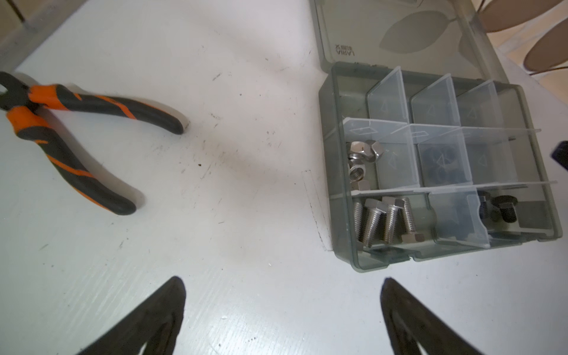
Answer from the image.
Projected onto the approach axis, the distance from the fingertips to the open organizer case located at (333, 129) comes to 147 millimeters.
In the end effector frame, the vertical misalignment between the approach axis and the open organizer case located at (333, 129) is 35 millimeters up.
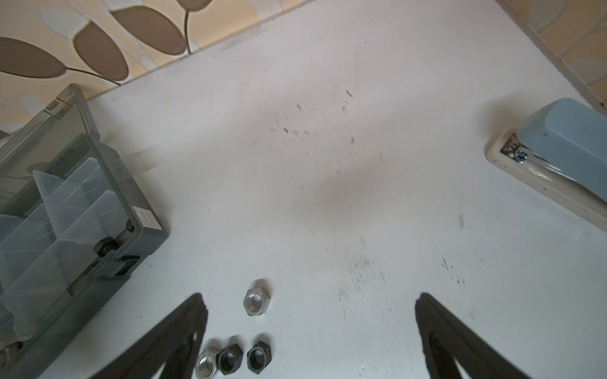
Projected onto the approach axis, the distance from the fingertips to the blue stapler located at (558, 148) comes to 103 millimeters.
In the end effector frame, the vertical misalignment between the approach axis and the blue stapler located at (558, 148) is 37 millimeters up.
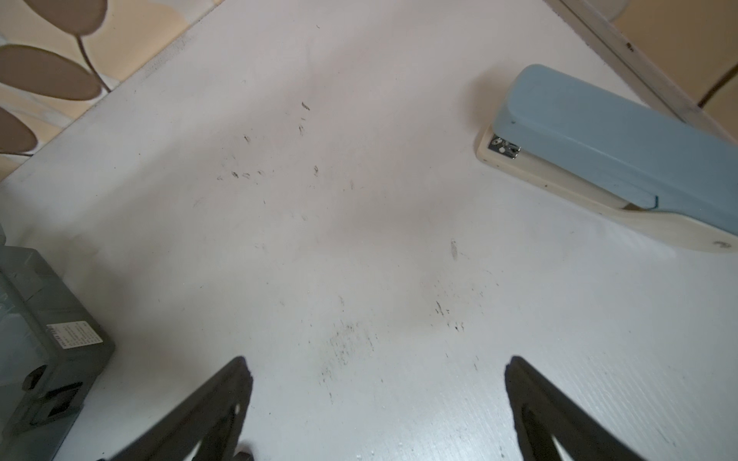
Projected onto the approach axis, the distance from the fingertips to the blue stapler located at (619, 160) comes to 74 millimeters.
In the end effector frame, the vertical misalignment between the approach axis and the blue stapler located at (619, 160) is 56 millimeters up.
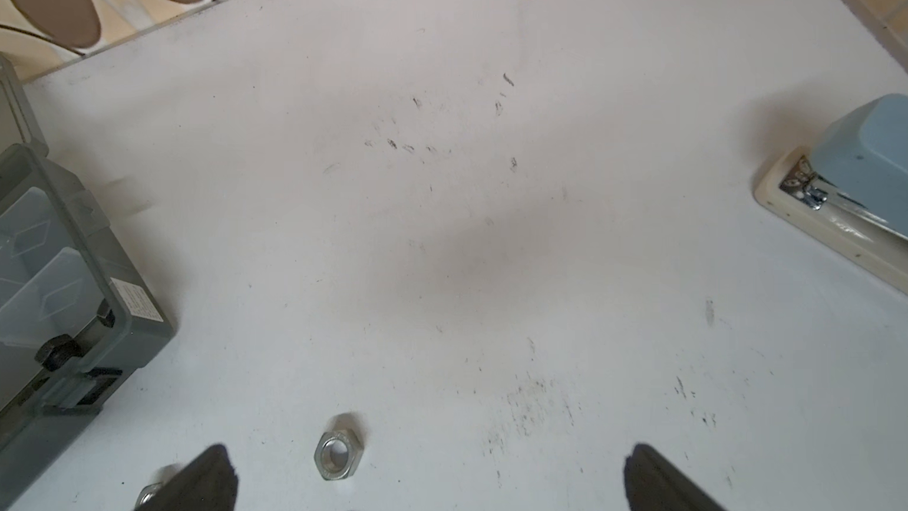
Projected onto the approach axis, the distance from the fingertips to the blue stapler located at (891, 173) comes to 106 millimeters.
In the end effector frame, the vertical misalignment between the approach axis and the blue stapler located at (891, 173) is 36 millimeters up.
